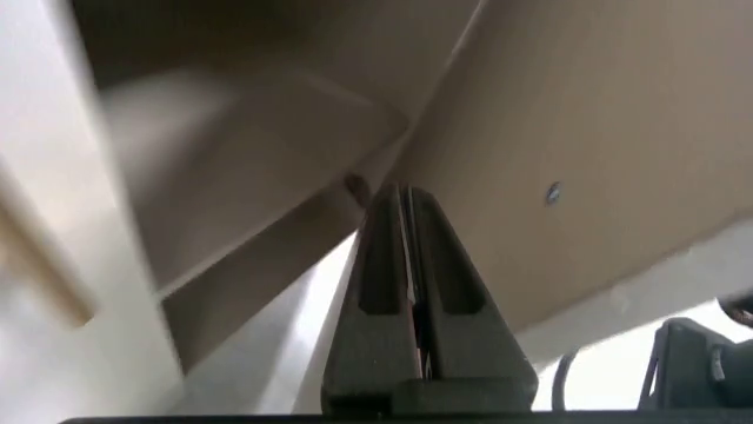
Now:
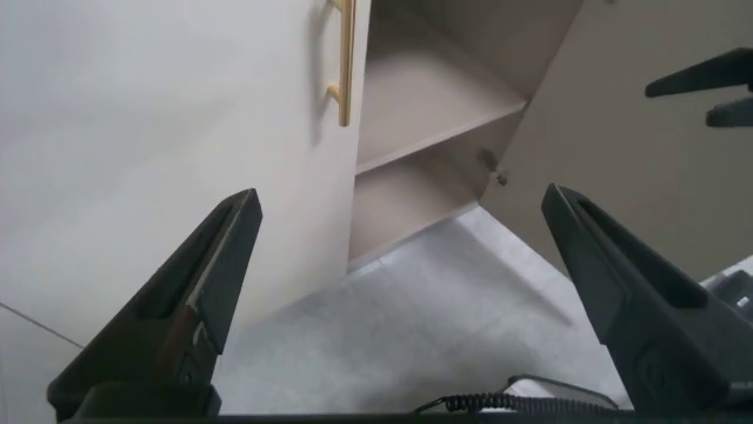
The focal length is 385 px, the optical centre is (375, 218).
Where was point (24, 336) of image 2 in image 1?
out of view
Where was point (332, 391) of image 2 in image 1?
out of view
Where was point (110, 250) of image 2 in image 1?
out of view
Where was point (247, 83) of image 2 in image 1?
out of view
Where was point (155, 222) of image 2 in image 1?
out of view
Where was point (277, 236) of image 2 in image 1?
out of view
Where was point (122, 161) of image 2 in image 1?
out of view
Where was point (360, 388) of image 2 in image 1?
out of view
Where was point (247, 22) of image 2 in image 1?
out of view
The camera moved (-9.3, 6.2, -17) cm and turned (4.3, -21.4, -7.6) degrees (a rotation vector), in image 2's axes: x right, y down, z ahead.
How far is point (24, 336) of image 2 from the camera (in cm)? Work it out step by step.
Match in image 1: out of view, so can't triangulate
Estimated depth ≈ 42.7 cm
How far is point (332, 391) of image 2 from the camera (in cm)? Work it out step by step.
Match in image 1: out of view, so can't triangulate
Estimated depth ≈ 76.9 cm
